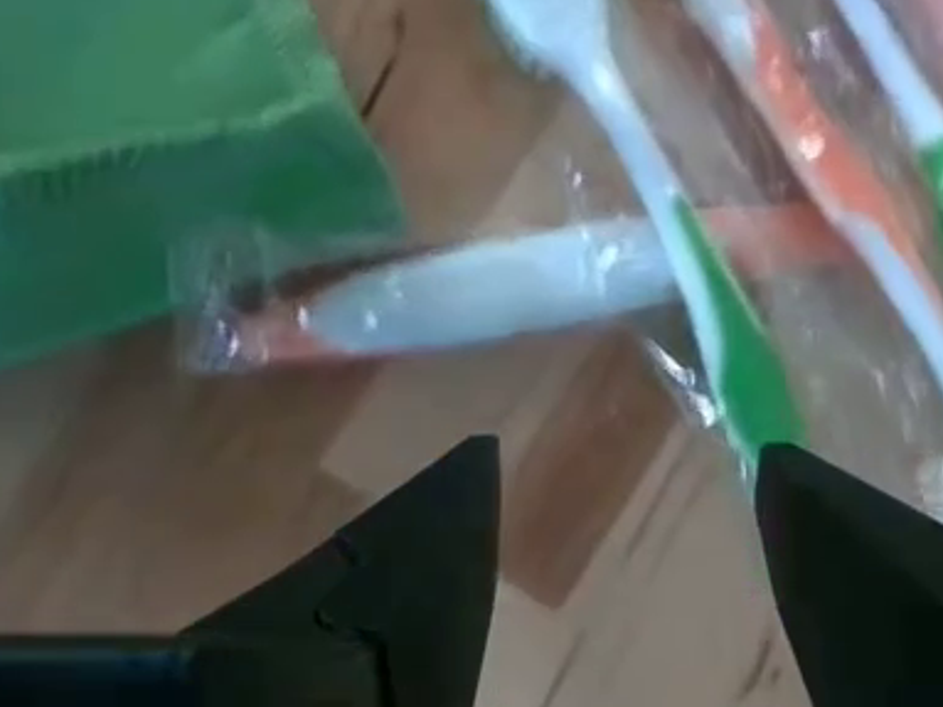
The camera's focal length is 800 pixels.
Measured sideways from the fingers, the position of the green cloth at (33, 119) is seventy-five millimetres to the left.
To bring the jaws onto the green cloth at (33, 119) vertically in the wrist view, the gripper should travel forty-eight millimetres up.
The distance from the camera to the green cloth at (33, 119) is ninety-eight millimetres.
